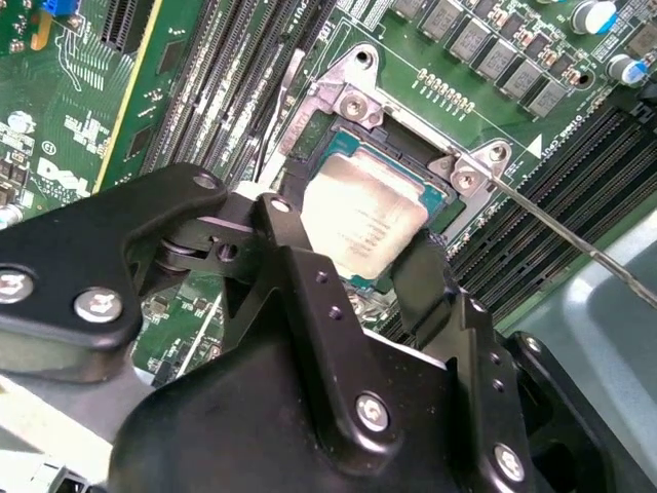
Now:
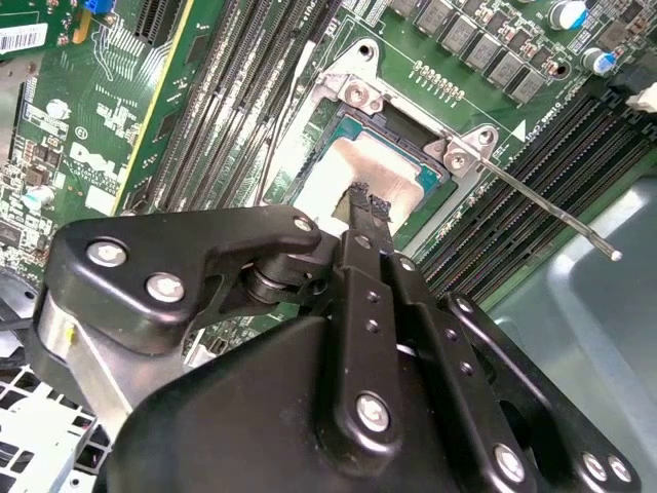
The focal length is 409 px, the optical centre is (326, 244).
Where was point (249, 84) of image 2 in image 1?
[233, 95]
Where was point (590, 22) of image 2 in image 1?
[619, 25]
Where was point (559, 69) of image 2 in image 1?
[582, 78]
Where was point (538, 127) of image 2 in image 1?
[556, 143]
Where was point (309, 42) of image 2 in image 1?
[298, 49]
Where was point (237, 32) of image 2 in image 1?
[218, 37]
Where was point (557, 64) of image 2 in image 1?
[580, 72]
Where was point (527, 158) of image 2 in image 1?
[543, 176]
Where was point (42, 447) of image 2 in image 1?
[15, 483]
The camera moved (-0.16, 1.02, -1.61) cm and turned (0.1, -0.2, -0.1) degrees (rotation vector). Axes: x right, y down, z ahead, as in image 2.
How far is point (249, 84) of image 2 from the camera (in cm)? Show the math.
In image 1: (233, 95)
Lens distortion: small
Corrected for the turn = (233, 95) rotated by (-0.1, 0.2, 0.1) degrees = (235, 96)
Disparity in x = 235 - 249 = -14 px
Pixels from centre = 235 - 326 = -91 px
Depth = (focal length · move right - pixels from centre · move ahead) / disparity = (409 · (-0.16) - (-91) · (-1.61)) / (-14) = (-65.44 - 146.51) / (-14) = -211.95 / (-14) = 15.1 cm
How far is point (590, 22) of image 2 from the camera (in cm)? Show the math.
In image 1: (619, 25)
Lens distortion: small
Corrected for the turn = (619, 25) rotated by (-0.1, 0.2, 0.1) degrees = (621, 26)
Disparity in x = 621 - 590 = 31 px
Pixels from centre = 621 - 326 = 295 px
Depth = (focal length · move right - pixels from centre · move ahead) / disparity = (409 · (-0.16) - 295 · (-1.61)) / 31 = (-65.44 - (-474.95)) / 31 = 409.51 / 31 = 13.2 cm
